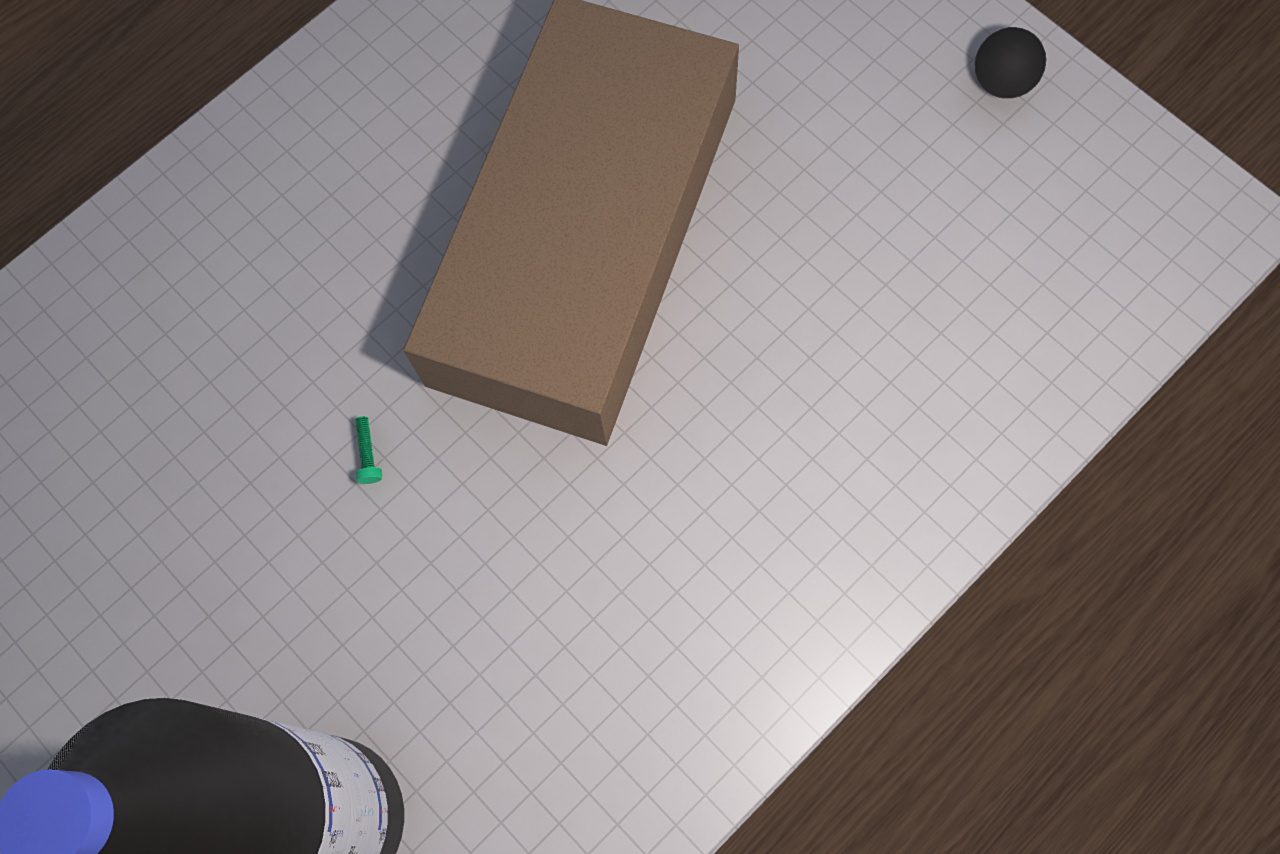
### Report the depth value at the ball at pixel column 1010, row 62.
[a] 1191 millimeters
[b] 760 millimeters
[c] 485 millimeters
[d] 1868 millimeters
b

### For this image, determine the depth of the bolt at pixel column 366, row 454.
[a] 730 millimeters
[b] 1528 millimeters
a

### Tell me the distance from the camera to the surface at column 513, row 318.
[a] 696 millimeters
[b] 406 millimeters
a

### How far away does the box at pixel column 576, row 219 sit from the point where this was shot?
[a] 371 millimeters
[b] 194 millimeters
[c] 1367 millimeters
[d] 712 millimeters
d

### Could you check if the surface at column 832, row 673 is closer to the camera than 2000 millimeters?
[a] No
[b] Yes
b

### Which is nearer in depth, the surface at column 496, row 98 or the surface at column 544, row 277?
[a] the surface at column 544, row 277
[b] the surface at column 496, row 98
a

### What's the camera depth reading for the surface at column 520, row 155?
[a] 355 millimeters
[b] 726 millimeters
b

